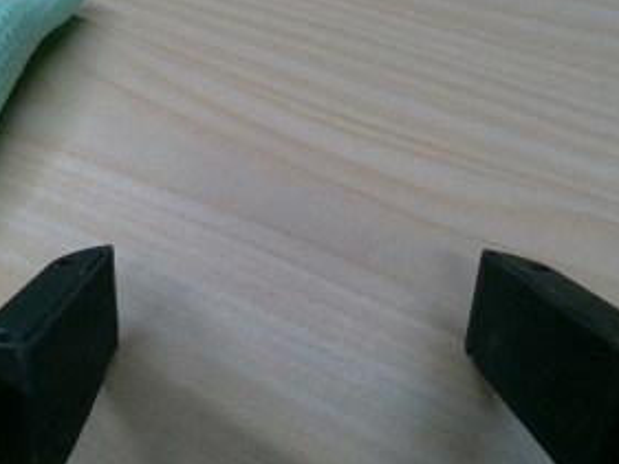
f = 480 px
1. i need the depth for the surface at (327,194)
around 12.6 cm
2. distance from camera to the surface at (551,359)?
around 7.5 cm
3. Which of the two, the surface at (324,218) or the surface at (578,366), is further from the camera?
the surface at (324,218)
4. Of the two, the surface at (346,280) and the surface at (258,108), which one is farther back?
the surface at (258,108)
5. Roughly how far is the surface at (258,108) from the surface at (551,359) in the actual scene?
around 9.7 cm
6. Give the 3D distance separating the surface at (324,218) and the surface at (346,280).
around 1.7 cm
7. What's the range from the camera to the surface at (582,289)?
around 7.9 cm
